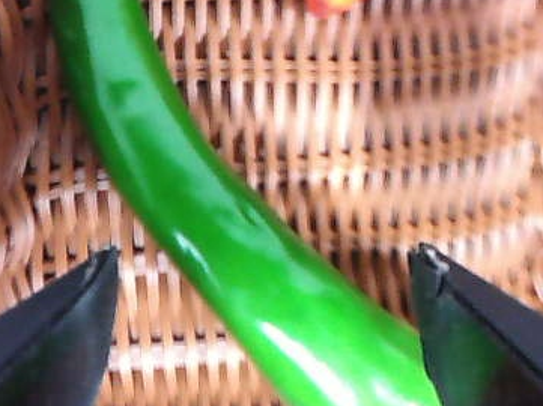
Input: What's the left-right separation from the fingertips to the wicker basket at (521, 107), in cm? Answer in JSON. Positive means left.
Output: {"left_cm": -7}
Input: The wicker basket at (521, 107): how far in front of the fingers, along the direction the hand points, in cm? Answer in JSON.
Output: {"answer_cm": 6}
